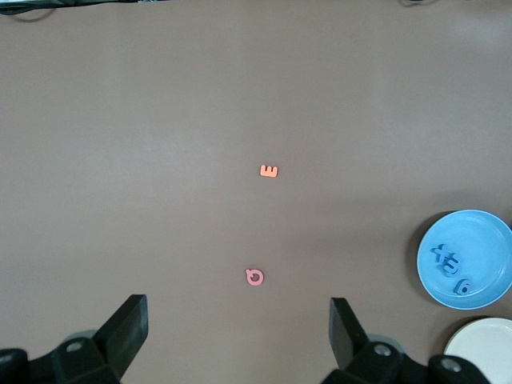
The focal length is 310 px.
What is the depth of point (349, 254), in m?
0.625
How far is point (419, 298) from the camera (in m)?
0.628
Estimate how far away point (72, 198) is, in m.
0.626
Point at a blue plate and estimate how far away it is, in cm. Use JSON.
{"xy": [465, 252], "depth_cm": 61.8}
